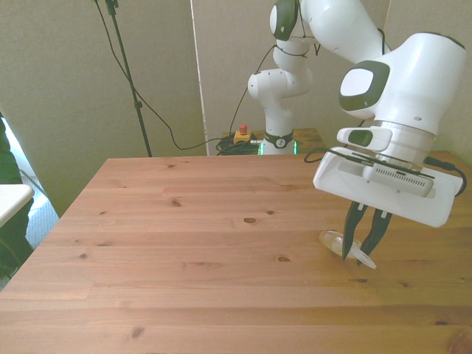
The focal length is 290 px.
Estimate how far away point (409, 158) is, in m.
0.398
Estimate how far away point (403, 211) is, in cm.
43.1
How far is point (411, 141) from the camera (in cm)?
39.3
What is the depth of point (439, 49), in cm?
37.5
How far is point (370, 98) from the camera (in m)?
0.437
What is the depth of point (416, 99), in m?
0.388
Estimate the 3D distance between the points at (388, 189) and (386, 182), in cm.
1.0
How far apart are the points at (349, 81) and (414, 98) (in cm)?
11.5
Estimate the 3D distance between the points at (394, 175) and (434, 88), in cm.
12.8
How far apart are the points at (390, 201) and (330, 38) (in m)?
0.369
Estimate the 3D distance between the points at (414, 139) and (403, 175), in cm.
5.8
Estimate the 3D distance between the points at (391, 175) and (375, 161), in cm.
3.2
